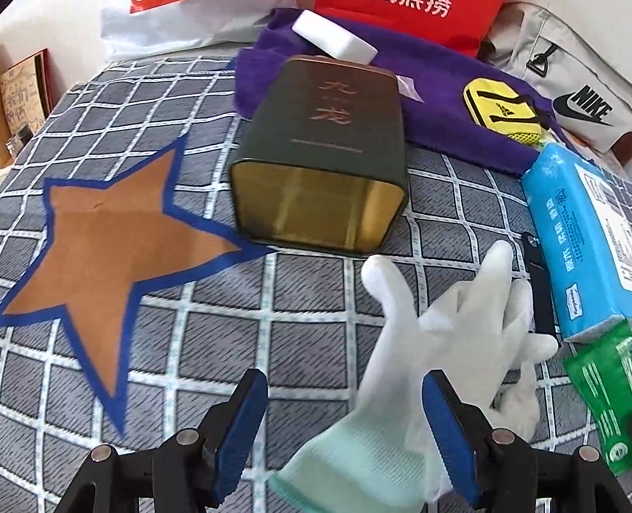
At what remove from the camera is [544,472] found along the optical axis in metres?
0.049

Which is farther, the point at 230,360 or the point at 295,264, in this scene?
the point at 295,264

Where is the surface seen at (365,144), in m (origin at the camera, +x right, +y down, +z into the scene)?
(0.021, -0.051, 0.134)

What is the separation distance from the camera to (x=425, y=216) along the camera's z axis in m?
0.203

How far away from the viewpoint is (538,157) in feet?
0.694

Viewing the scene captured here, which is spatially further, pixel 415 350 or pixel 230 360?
pixel 230 360

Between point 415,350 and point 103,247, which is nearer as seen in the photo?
point 415,350

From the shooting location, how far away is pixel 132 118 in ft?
0.736

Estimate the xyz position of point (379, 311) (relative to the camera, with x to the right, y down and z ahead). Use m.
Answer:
(0.033, 0.028, 0.160)

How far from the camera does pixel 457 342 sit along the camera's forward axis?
12.8 centimetres

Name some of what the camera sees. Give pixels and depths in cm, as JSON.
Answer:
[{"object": "purple towel", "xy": [442, 90], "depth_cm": 29.8}, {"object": "checked grey cloth", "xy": [156, 349], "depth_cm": 13.3}, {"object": "white block", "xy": [334, 41], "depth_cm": 25.0}, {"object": "white glove", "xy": [431, 343], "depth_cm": 12.3}, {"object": "open dark green tin", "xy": [325, 160], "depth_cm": 12.5}]

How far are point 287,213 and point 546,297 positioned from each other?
18.6 centimetres

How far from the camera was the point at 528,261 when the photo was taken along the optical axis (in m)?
0.192

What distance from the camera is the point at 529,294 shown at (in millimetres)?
154

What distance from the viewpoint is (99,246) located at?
15.9cm

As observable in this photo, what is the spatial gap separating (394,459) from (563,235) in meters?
0.195

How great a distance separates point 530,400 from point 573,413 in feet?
0.216

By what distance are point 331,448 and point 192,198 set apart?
15.8cm
